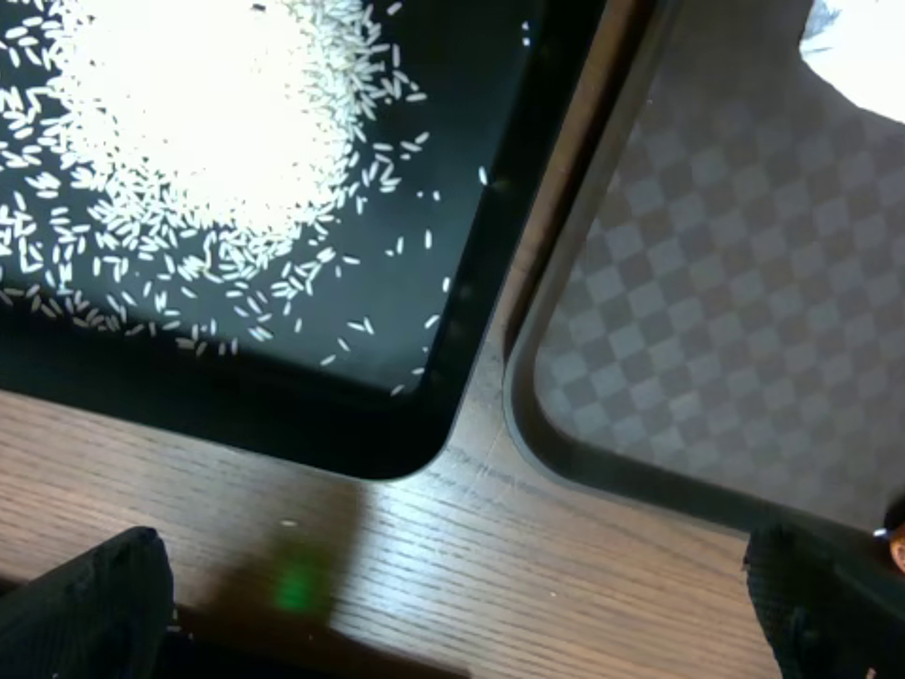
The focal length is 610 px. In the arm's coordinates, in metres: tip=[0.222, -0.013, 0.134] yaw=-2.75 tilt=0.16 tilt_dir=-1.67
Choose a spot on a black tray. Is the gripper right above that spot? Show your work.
Black tray: at (289, 408)
Where the gripper would land: (425, 312)
Offset right in the picture ≈ -0.052 m
Offset up in the picture ≈ -0.036 m
Picture right, in the arm's axes = (cos(yaw), sin(yaw)) = (cos(-2.75), sin(-2.75)) = (-0.924, -0.382)
Picture up, in the arm's axes = (-sin(yaw), cos(yaw)) = (0.382, -0.924)
Move = offset right × picture right + offset up × picture up = -0.052 × (-0.924, -0.382) + (-0.036) × (0.382, -0.924) = (0.034, 0.053) m
New position = tip + move = (0.222, -0.013) + (0.034, 0.053) = (0.256, 0.040) m
Distance to move = √(0.034² + 0.053²) = 0.063 m
Lined up (within 0.02 m)? 0.063 ≥ 0.02, so no
